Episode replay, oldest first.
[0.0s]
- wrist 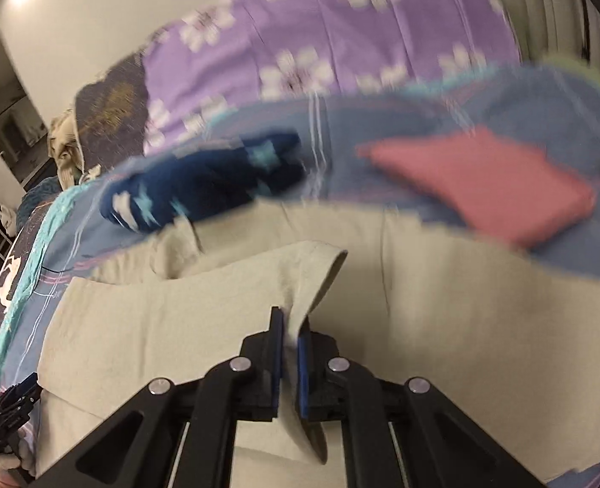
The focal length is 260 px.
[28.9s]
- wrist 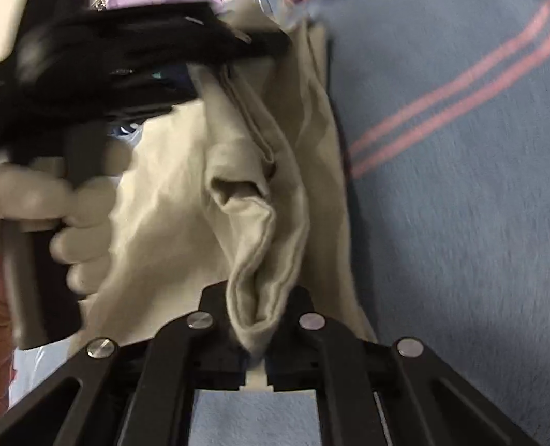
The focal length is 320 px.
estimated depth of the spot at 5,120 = 0.087 meters
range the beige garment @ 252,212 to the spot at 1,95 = 0.113 meters
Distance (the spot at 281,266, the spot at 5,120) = 0.121 meters
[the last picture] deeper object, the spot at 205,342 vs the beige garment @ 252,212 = the beige garment @ 252,212
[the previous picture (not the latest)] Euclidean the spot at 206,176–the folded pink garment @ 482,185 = 0.253 meters
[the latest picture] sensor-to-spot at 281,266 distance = 0.106 meters
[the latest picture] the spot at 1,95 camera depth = 0.083 meters
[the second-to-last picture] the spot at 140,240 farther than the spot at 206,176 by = 0.108 meters
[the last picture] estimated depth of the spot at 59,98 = 0.097 meters
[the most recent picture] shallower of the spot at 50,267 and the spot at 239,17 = the spot at 50,267
